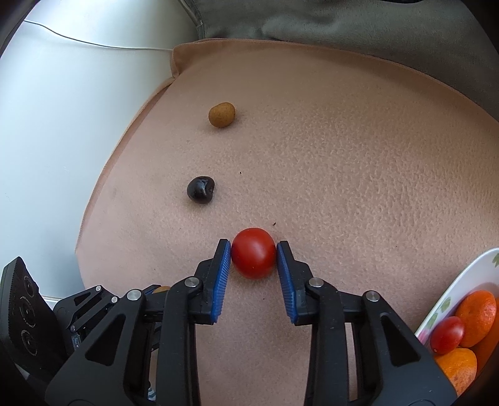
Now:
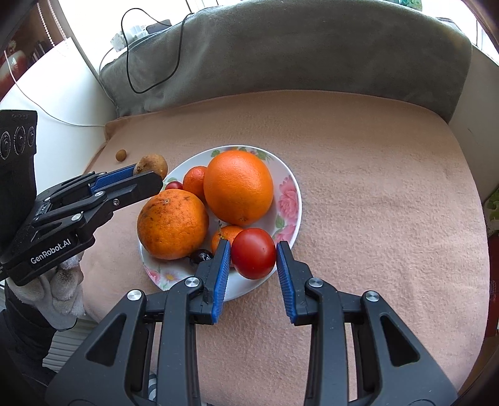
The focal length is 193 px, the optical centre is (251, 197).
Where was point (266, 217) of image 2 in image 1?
out of view
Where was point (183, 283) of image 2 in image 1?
on the gripper
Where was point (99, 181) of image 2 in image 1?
moved
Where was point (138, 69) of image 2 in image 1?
out of view
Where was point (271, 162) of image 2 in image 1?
out of view
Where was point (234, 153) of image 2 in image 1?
out of view
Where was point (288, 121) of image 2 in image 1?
out of view
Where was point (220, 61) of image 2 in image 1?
out of view
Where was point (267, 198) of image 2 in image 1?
out of view
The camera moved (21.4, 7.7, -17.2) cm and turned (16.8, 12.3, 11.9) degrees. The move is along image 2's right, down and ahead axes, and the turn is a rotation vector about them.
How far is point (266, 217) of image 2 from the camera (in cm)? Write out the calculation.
Same point in image 1: out of view, so can't triangulate
Estimated depth: about 18.2 cm
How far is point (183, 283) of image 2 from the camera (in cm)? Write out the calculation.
Same point in image 1: it moves with the camera, so can't triangulate
Estimated depth: about 7.6 cm
